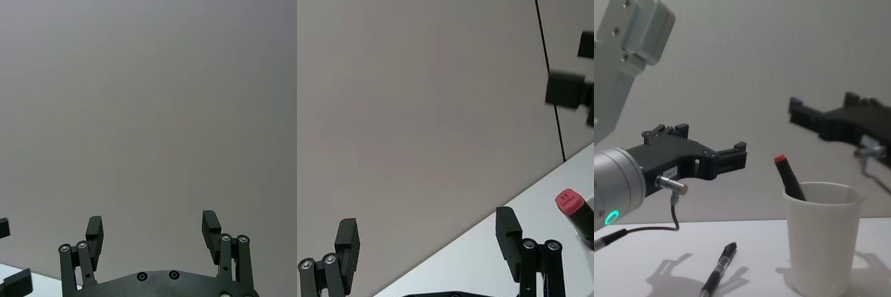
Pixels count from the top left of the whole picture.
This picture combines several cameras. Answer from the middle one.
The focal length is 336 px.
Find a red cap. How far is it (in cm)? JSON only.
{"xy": [570, 202], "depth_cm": 18.9}
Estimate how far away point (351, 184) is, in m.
0.348
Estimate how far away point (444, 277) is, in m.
0.369
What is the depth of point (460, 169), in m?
0.415
